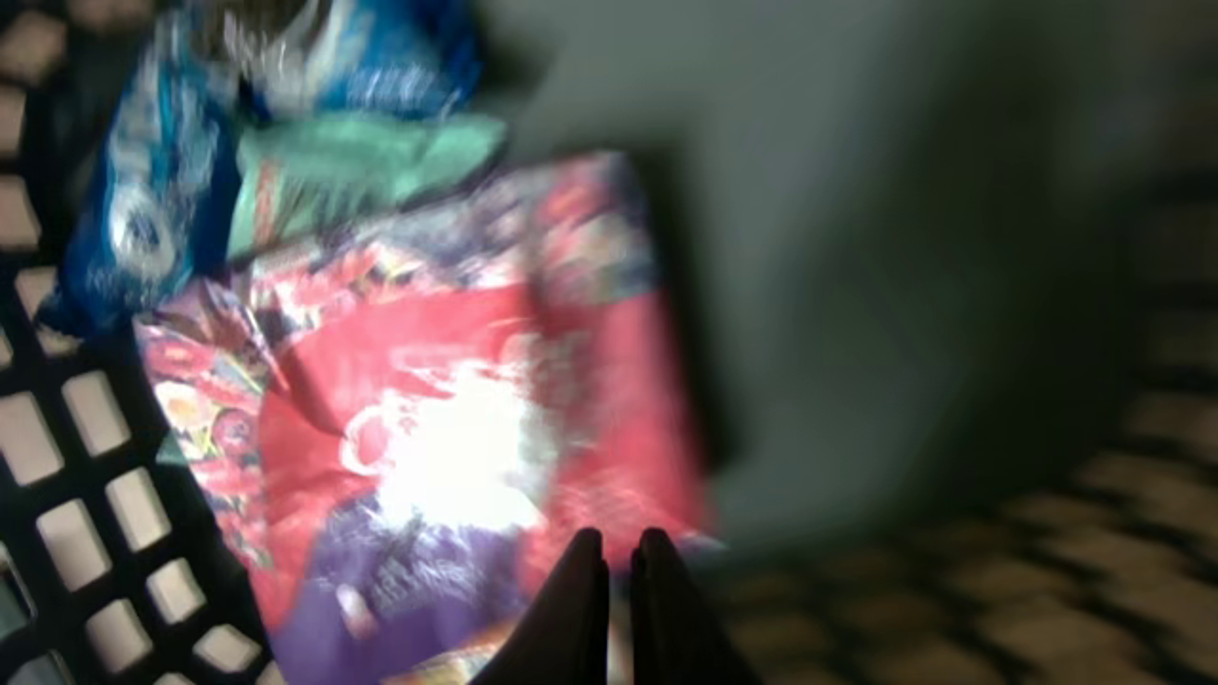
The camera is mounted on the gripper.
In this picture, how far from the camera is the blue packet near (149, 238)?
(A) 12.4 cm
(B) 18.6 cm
B
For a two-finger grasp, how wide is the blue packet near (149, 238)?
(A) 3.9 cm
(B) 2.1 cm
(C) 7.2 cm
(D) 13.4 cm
A
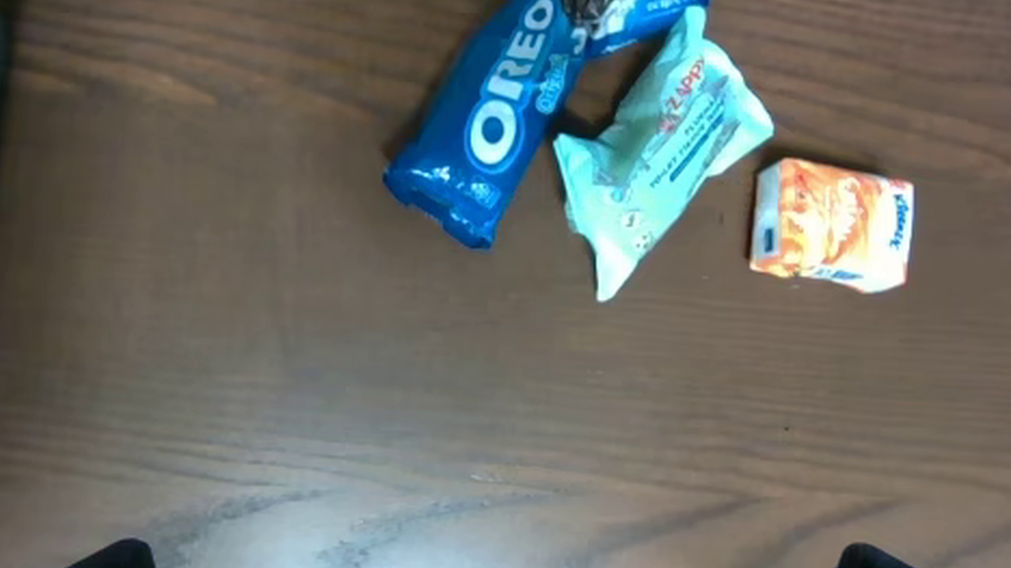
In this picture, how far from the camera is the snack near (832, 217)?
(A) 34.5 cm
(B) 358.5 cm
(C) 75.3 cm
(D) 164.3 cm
A
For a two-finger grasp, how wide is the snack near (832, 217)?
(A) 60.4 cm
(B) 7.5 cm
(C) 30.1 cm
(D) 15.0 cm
B
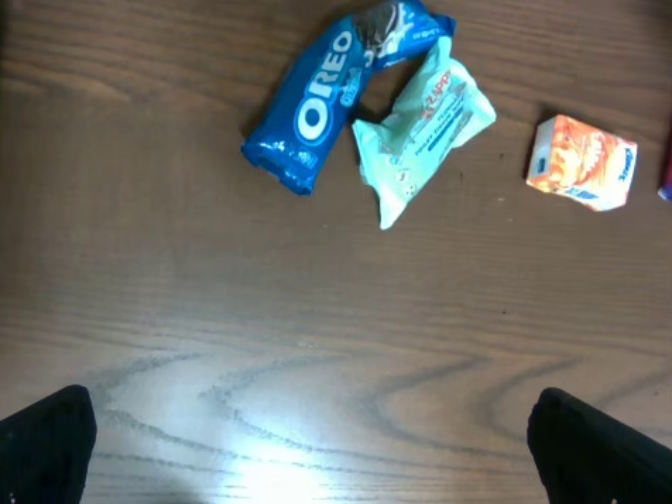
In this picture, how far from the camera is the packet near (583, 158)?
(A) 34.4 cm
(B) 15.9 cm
A
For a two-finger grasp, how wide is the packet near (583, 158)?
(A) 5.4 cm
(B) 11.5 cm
A
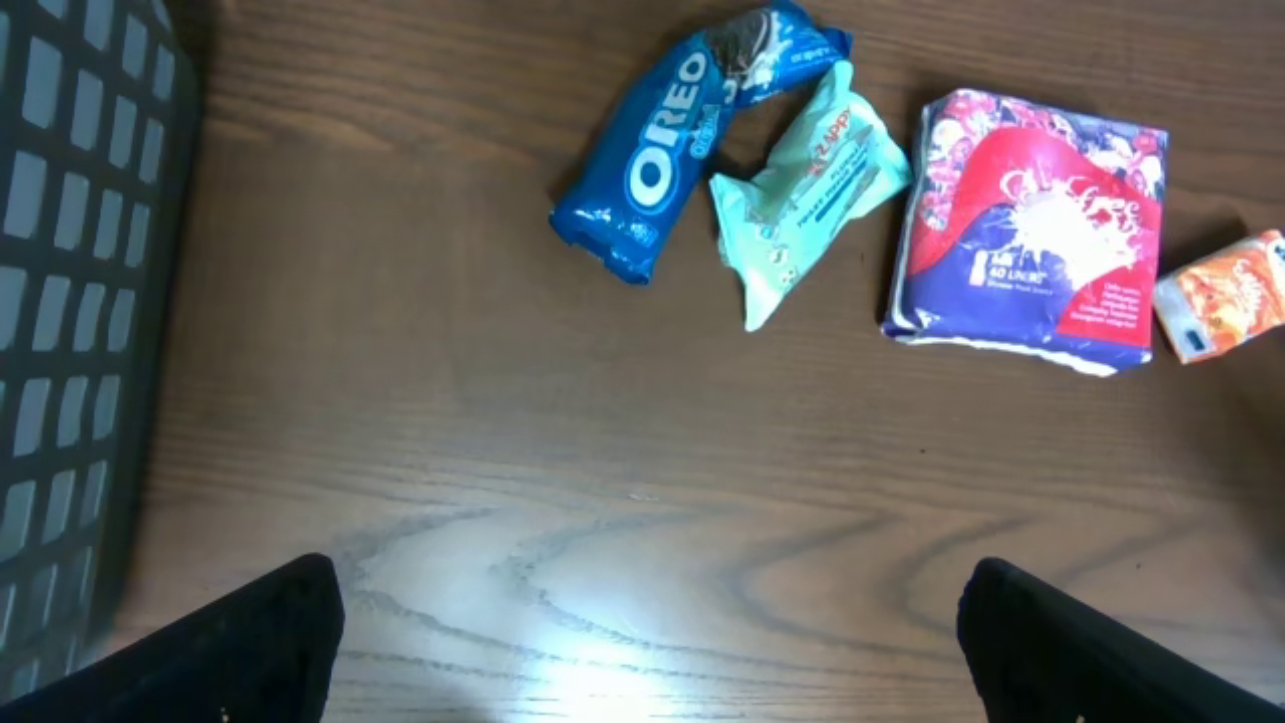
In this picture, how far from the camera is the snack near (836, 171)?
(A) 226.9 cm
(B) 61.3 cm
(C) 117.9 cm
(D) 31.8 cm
D
